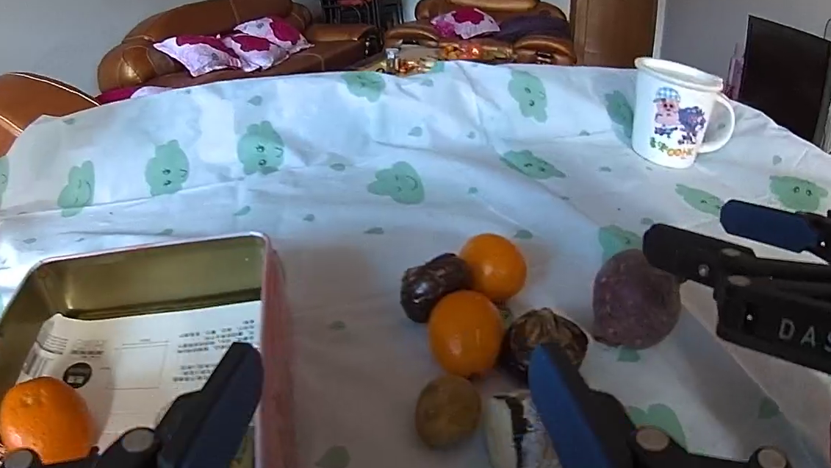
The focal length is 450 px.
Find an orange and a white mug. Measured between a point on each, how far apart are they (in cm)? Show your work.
Orange: at (466, 328), depth ≈ 18.7 cm
White mug: at (678, 96), depth ≈ 35.1 cm
Gap in the image plane ≈ 29.4 cm
Depth gap = 35.1 − 18.7 = 16.4 cm
Straight-line distance = √(gap in the image plane² + depth gap²) = √(29.4² + 16.4²) = 33.7 cm
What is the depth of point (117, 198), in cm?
35.3
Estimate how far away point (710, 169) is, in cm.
38.9
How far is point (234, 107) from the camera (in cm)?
40.3
